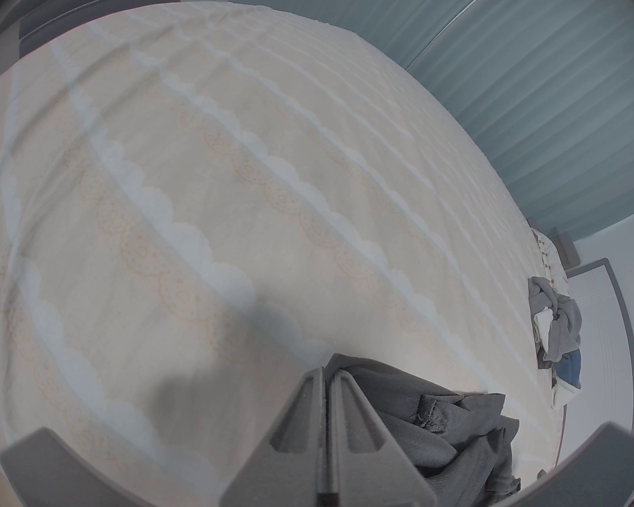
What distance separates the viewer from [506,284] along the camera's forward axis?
26.0cm

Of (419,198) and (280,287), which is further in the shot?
(419,198)

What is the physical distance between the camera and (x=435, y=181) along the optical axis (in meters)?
0.24

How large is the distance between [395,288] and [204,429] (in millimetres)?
135

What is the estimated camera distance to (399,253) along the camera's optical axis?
0.491ft

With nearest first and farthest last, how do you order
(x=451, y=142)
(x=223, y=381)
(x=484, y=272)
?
(x=223, y=381), (x=484, y=272), (x=451, y=142)

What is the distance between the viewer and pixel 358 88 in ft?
0.86

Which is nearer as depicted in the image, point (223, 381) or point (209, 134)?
point (223, 381)

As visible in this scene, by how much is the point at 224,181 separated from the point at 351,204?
8.7 cm

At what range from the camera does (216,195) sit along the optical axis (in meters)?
0.10

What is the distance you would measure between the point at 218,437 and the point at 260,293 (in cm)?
6.8

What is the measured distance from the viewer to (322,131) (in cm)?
16.9

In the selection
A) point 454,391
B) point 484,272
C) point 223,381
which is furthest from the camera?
point 484,272

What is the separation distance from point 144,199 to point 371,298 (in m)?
0.14

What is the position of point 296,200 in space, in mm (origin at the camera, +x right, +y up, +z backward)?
(-13, 33, -126)

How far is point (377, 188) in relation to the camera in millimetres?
169

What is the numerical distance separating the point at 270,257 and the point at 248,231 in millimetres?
18

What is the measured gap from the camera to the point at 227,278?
0.09m

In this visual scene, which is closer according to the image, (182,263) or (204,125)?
(182,263)

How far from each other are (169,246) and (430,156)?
1.118 ft

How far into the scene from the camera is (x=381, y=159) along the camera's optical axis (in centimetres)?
19.4

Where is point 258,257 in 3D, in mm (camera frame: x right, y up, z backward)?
(-30, -2, -101)

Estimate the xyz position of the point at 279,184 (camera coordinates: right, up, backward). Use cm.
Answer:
(-2.4, 4.3, -12.5)
